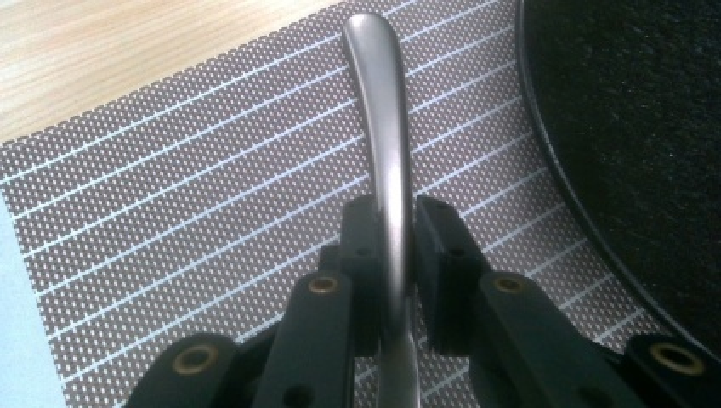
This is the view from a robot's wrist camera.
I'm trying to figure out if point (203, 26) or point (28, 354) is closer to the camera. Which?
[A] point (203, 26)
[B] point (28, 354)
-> B
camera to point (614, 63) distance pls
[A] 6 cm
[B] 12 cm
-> B
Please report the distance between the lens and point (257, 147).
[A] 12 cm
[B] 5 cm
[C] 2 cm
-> A
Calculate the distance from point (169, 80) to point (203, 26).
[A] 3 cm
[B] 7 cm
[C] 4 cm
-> C
